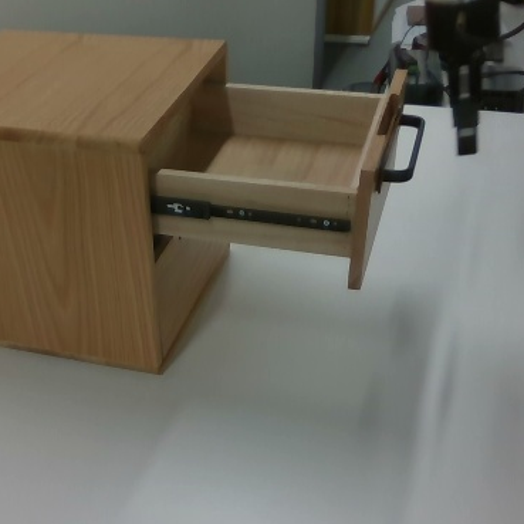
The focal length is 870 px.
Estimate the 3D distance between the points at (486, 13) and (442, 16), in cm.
4.3
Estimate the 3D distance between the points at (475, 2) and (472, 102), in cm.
10.2
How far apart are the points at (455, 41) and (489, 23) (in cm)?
3.6
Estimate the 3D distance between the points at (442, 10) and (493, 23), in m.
0.054
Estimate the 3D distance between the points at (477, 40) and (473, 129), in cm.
11.2
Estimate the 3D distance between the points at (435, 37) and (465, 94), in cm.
6.9
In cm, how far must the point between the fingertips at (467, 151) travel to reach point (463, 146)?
1.8
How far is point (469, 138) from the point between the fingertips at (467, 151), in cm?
2.5
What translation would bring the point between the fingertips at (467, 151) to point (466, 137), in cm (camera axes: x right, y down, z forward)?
-1.0, -1.1, -2.2
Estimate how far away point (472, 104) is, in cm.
90.9
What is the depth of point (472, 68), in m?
0.905
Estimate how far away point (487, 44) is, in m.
0.898
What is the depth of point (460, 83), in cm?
90.9
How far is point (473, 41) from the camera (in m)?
0.893
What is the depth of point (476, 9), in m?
0.876
